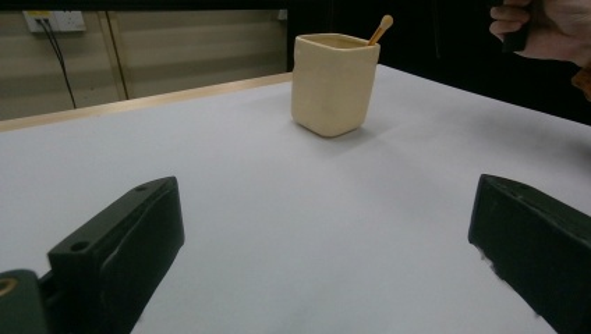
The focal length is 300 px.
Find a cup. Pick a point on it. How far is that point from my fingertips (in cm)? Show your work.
Where the fingertips would meet: at (323, 184), depth: about 11.2 cm
Cup: at (331, 84), depth: about 33.7 cm
Forward = object depth - fingertip depth = 33.7 - 11.2 = 22.5 cm
Right of the fingertips: about 3.0 cm
Down from the fingertips: about -9.9 cm
Distance = sqrt(forward^2 + right^2 + down^2) = sqrt(22.5^2 + 3.0^2 + (-9.9)^2) = 24.8 cm
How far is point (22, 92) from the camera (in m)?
1.115
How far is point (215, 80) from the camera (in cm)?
164.1
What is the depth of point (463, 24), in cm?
86.7
